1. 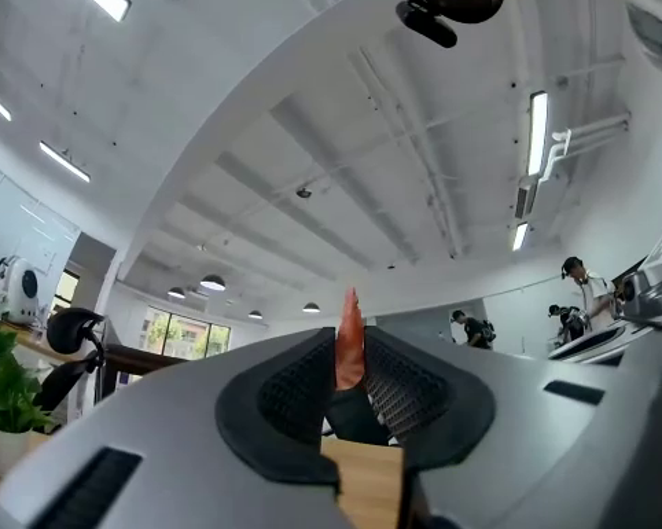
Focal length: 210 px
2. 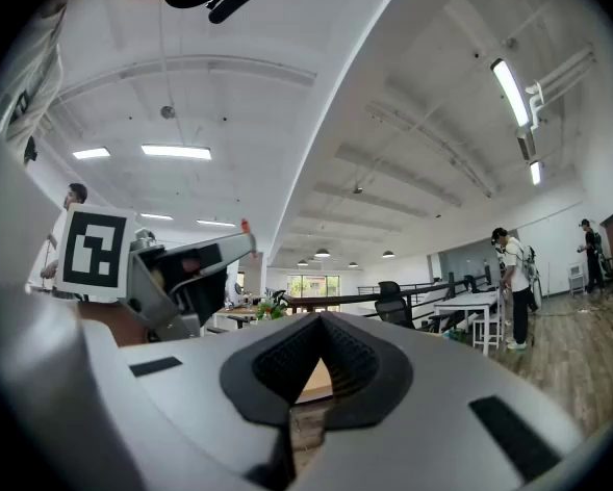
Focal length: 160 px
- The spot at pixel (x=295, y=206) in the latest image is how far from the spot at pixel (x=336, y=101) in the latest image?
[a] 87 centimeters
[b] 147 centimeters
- b
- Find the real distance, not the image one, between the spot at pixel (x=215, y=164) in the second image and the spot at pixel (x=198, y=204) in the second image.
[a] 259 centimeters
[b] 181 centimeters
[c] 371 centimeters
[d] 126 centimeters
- a
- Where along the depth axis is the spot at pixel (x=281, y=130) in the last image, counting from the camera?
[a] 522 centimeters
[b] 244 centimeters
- b
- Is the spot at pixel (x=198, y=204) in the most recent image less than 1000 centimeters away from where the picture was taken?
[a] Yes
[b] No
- a
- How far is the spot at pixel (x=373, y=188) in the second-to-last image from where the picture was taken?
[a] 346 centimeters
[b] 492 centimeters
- a
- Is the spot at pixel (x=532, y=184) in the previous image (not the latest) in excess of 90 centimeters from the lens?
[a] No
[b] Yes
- b
